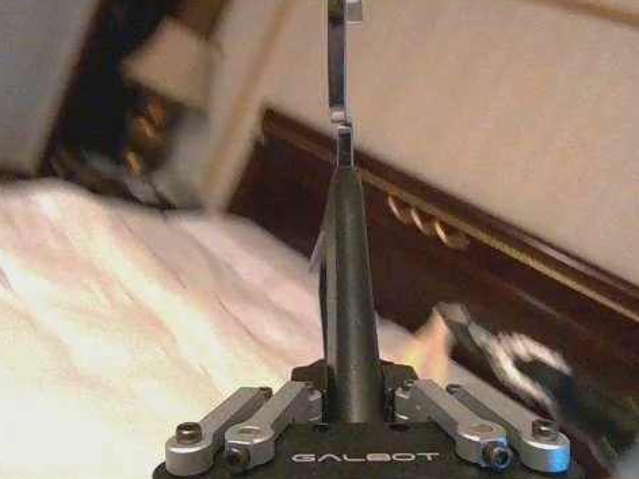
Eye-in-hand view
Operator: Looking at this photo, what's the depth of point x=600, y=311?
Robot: About 173.7 cm from the camera.
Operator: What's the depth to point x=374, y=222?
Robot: 219.2 cm, roughly.
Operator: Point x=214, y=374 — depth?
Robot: It's 115.5 cm away.
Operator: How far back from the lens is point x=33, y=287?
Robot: Point x=33, y=287 sits about 116.9 cm away.
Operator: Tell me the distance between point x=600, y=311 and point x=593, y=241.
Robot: Somewhere around 24.3 cm.
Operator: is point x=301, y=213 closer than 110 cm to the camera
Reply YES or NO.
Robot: NO
